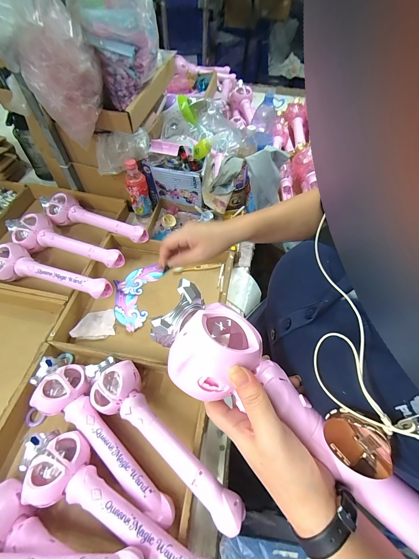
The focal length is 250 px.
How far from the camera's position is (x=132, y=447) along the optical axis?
46.7 centimetres

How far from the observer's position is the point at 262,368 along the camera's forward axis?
0.732ft

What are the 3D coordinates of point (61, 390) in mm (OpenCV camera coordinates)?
(-292, 219, 489)

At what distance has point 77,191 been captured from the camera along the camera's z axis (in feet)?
2.67

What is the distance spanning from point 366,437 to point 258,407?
73 mm

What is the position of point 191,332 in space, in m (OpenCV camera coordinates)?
(-0.016, 0.045, 0.213)

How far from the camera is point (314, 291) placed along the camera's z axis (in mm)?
235

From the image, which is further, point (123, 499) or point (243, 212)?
point (243, 212)

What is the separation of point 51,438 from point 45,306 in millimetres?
324

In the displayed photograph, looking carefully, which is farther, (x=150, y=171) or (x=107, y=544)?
(x=150, y=171)

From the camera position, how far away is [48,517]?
422 mm

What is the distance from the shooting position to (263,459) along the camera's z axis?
181 mm

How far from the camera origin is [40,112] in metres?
0.63

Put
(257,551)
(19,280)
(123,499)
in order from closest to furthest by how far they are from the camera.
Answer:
(257,551)
(123,499)
(19,280)

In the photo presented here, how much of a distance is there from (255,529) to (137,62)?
1002mm

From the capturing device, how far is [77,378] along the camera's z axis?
0.50m

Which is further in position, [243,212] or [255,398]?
[243,212]

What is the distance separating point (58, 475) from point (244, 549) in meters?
0.31

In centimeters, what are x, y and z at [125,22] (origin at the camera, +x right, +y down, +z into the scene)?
(-18.0, -55.1, 53.0)

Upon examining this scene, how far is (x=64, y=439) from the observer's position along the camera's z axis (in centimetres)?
44.0

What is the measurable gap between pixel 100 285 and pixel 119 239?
8.45 inches

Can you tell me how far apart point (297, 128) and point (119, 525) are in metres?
1.37

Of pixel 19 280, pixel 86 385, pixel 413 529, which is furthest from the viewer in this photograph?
pixel 19 280
